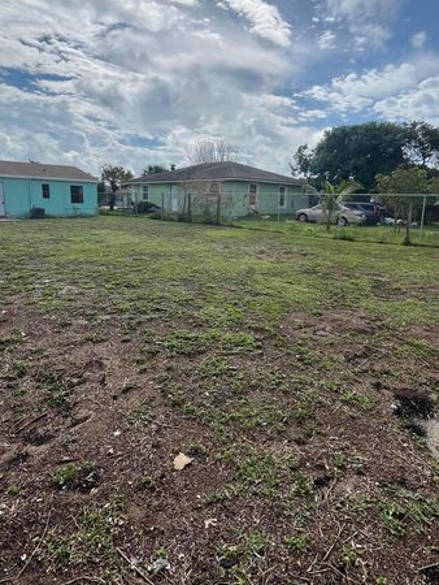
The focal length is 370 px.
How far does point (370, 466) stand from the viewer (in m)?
2.07

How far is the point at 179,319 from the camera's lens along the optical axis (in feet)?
13.9

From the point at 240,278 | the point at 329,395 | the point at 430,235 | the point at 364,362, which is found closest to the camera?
the point at 329,395

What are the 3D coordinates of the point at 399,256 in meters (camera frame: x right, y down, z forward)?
(4.50, -0.94, 9.06)

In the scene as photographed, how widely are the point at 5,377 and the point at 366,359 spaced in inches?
118

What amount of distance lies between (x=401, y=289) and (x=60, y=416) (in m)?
5.26

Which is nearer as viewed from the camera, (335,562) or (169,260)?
(335,562)

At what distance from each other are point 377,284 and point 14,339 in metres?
5.34

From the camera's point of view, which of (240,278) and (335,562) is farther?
(240,278)

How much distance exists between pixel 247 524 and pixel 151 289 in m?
4.08

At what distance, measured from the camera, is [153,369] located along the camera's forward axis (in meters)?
3.09

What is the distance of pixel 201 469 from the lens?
6.68ft

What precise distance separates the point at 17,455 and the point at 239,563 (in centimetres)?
133

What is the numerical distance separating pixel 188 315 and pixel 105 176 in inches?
1385

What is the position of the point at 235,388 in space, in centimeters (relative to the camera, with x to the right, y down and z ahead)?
(12, 70, 282)

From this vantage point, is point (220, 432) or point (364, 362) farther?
point (364, 362)

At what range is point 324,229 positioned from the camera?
49.1 ft

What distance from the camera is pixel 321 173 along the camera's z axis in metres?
30.6

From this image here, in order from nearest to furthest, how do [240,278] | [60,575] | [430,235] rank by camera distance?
1. [60,575]
2. [240,278]
3. [430,235]

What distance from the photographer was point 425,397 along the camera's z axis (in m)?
2.76

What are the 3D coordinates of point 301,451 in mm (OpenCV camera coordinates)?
(471, 889, 2176)

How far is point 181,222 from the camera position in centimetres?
1823

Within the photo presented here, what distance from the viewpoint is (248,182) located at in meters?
21.9
